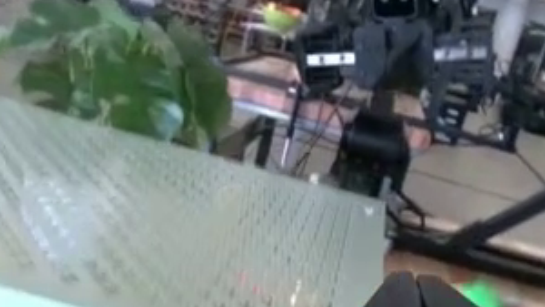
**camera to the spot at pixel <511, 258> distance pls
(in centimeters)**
~77.1 centimeters.

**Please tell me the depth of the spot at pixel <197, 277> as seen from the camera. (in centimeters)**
~24.9 centimeters.

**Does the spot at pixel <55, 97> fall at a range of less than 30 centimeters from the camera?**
No.

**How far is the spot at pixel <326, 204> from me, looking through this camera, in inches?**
~14.8 inches.

